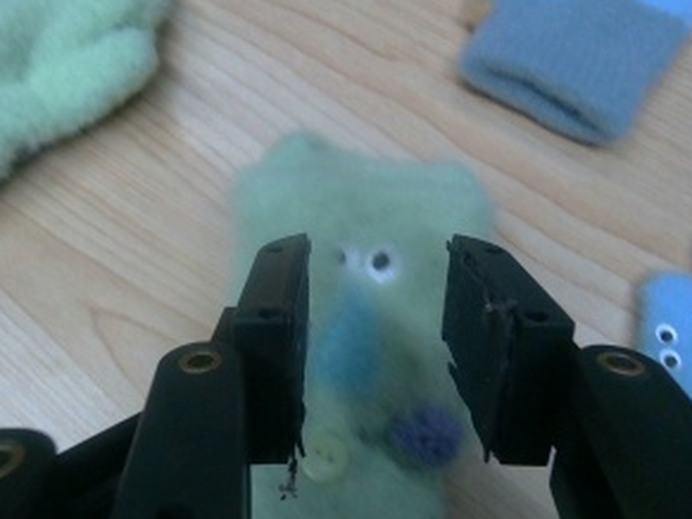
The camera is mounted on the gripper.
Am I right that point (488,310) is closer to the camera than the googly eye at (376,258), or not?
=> Yes
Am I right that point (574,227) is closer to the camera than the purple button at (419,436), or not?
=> No
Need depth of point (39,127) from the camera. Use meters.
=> Roughly 0.149 m
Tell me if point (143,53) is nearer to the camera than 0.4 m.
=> Yes
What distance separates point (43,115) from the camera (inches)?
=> Roughly 5.9 in
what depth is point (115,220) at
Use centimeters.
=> Roughly 15.4 cm
